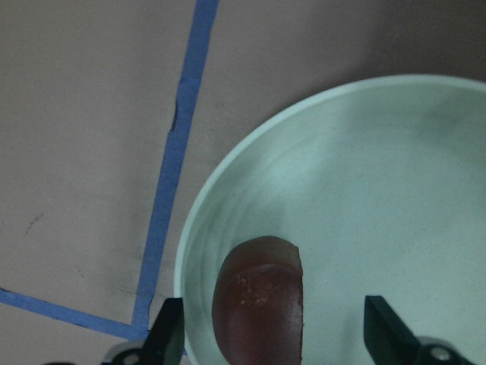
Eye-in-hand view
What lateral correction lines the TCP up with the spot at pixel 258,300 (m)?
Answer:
Roughly 0.007 metres left for the spot at pixel 258,300.
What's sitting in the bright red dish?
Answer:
The dish is pale green, not red, and it holds a rounded reddish-brown item.
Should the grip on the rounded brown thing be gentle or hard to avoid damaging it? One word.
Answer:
Gentle
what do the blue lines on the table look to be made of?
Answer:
Adhesive tape
